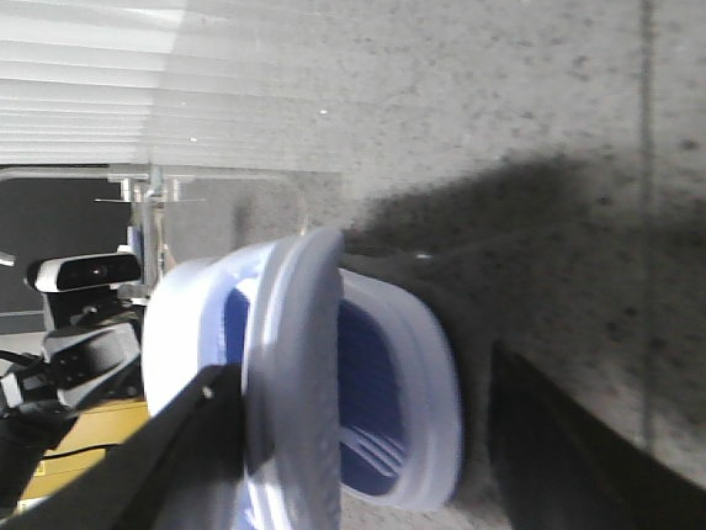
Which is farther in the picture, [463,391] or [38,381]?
[38,381]

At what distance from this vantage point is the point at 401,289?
239 mm

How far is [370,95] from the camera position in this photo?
26.1 cm

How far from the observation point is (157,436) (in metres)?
0.09

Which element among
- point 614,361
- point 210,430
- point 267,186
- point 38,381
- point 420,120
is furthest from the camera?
point 38,381

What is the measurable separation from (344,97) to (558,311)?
0.17 meters

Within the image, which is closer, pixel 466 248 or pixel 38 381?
pixel 466 248

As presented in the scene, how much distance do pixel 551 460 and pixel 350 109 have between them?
22.1 cm

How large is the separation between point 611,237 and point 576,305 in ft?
0.07

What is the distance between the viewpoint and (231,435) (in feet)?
0.35

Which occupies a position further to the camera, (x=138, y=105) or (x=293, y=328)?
(x=138, y=105)

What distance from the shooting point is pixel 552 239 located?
15.9 centimetres

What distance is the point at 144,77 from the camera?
3.382ft

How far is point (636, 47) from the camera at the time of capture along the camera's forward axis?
133mm

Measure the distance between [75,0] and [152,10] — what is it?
0.09 m

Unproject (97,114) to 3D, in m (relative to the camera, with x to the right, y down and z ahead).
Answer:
(-0.512, -0.303, 1.213)

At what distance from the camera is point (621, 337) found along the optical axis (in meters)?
0.14

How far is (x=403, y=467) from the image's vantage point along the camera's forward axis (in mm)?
195

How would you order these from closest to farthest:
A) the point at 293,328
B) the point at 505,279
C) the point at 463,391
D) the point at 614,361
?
1. the point at 293,328
2. the point at 614,361
3. the point at 505,279
4. the point at 463,391

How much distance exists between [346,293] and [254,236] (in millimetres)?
264

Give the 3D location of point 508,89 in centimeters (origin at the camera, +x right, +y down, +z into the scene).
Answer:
(4.5, -5.1, 17.3)

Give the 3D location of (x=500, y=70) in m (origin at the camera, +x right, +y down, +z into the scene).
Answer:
(0.043, -0.057, 0.177)

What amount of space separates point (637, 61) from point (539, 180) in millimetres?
39
